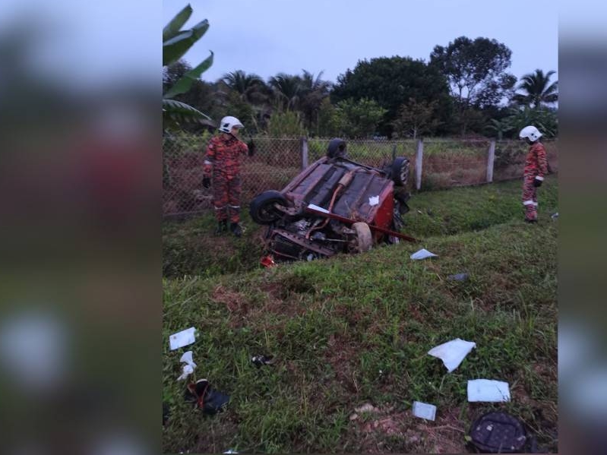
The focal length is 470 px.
<question>How long is the white paper debris at pixel 488,390, as best you can tell, in feet? Number only.</question>
<answer>1</answer>
